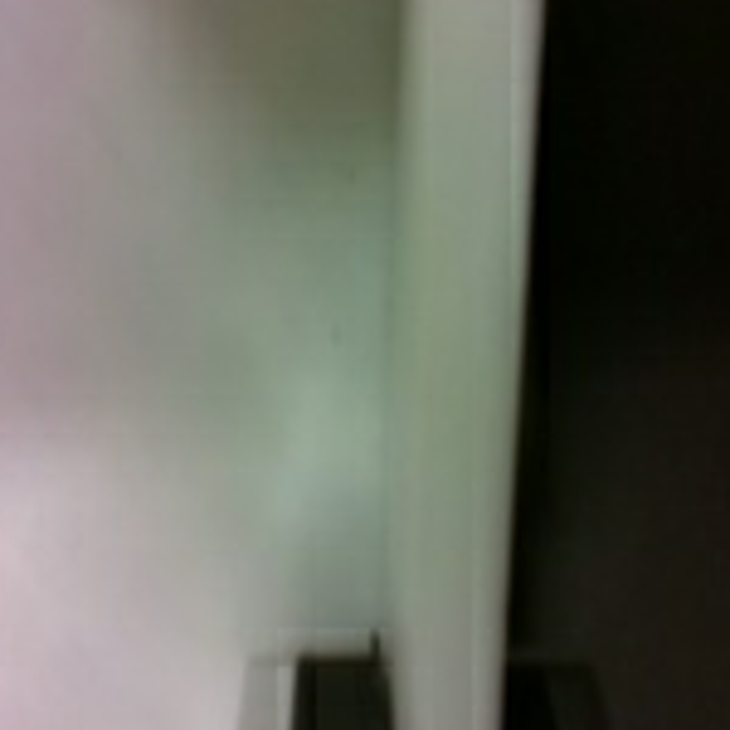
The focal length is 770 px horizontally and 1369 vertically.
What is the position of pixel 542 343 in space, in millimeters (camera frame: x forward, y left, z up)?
(72, -17, 1)

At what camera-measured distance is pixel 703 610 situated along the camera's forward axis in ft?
0.257

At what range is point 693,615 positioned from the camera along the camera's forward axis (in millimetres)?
78

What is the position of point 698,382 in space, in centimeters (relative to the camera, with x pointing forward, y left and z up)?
(7.3, -3.1, -0.1)

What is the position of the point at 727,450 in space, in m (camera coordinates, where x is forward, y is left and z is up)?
(0.074, -0.035, -0.005)

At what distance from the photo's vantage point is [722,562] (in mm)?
77

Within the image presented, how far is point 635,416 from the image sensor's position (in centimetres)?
7.3

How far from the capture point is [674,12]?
65 mm

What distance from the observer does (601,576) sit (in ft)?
0.252

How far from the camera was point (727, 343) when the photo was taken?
0.072m

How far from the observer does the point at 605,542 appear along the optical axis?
0.076 metres

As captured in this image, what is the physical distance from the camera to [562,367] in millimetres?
72
